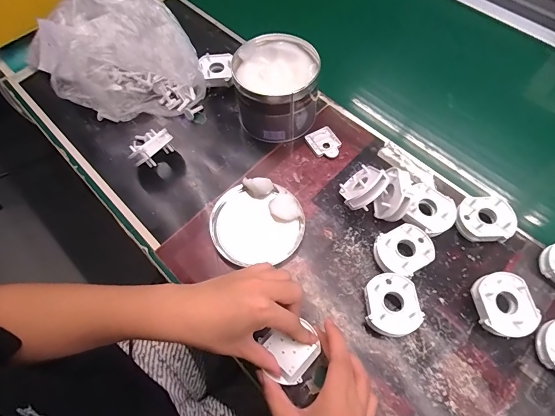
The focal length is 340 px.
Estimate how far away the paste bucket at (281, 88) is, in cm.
53.6
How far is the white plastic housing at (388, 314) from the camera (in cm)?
41.5
